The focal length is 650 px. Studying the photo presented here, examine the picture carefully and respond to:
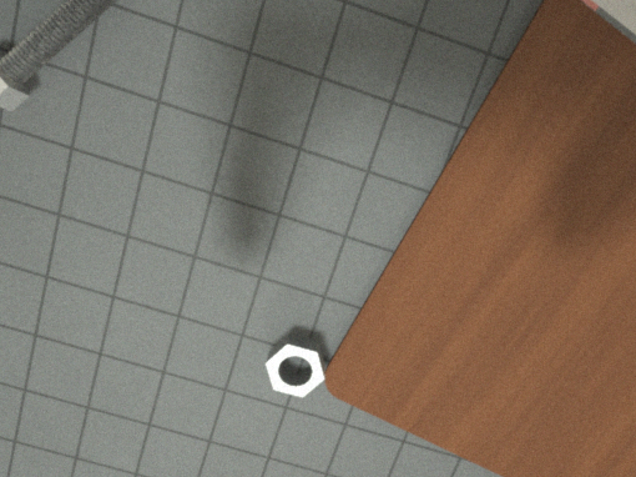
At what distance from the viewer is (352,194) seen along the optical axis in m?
0.190

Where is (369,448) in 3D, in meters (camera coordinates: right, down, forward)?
(0.018, 0.071, 0.215)

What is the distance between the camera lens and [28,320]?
20.6 centimetres

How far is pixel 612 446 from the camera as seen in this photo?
0.208 meters

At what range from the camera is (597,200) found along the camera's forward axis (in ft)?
0.606

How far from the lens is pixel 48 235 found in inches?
7.80

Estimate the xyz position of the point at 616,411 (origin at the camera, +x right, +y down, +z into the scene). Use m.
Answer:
(0.098, 0.056, 0.204)

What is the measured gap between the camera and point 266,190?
0.627ft

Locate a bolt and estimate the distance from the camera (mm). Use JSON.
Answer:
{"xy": [41, 44], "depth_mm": 173}

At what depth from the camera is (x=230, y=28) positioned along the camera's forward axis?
0.587 feet

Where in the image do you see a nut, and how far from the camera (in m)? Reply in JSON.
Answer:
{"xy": [291, 378], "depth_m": 0.204}

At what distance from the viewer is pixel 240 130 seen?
186 mm
